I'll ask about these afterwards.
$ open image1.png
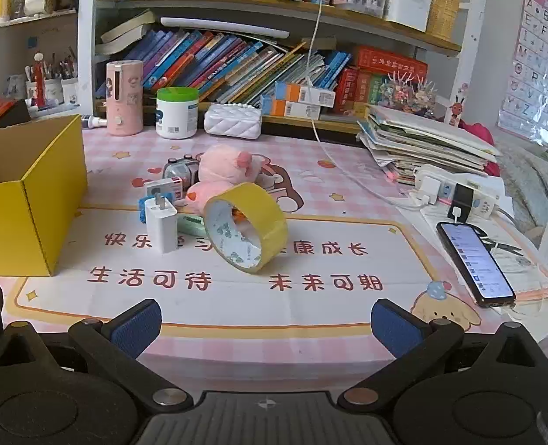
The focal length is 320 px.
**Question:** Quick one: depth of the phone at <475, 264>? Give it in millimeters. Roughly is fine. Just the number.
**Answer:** 390

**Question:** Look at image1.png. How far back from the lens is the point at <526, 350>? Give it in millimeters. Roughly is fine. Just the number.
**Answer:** 63

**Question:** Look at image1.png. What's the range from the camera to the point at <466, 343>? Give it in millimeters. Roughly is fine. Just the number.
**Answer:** 76

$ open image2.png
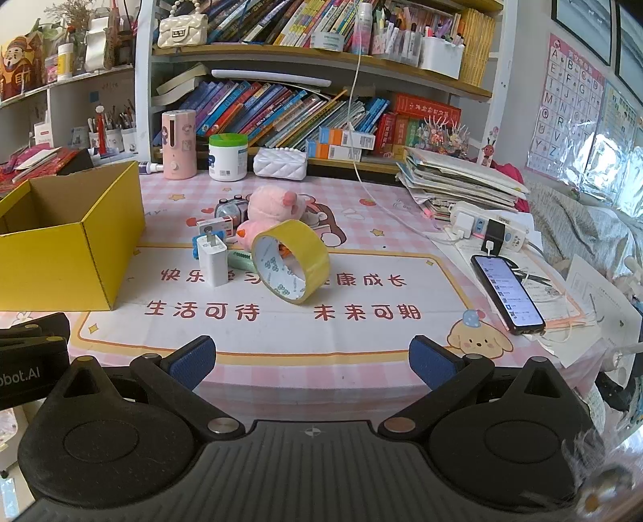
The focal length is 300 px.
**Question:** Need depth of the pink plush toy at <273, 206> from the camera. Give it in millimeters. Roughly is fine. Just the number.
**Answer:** 433

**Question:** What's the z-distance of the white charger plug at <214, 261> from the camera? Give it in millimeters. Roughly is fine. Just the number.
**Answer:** 337

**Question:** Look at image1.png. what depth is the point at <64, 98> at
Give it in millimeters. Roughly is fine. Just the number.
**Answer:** 795

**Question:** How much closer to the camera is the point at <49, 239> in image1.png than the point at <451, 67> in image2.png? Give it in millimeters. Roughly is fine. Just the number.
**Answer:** 287

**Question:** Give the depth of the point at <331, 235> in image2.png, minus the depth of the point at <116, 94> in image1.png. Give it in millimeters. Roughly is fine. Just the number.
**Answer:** -91

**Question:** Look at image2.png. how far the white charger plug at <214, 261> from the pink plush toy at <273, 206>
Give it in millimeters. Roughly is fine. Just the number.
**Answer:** 138

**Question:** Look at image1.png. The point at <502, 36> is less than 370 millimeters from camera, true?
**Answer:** No.

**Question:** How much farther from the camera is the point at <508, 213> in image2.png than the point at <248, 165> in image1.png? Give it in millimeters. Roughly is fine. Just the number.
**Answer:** 100

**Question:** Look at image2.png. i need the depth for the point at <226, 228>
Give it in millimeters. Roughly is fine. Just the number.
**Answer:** 443

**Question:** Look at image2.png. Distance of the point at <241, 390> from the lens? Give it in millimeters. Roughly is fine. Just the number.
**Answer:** 256

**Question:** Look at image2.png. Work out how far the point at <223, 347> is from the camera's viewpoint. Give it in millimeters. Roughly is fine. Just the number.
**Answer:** 286

